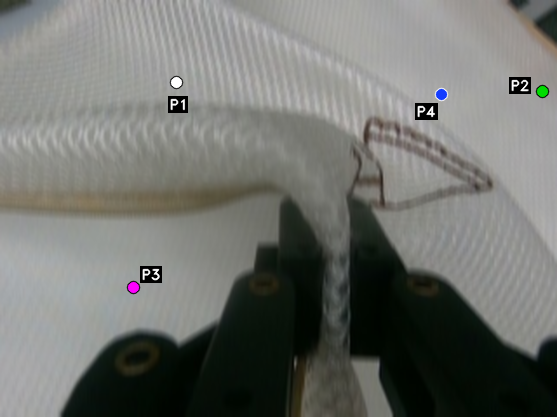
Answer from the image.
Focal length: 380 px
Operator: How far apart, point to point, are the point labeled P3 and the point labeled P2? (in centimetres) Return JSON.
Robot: {"value_cm": 28.8}
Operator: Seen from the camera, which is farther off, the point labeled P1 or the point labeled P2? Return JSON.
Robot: {"value": "point labeled P2"}
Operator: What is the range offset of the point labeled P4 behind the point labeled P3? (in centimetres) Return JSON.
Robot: {"value_cm": 7.5}
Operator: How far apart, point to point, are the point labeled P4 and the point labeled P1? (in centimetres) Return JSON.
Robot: {"value_cm": 17.1}
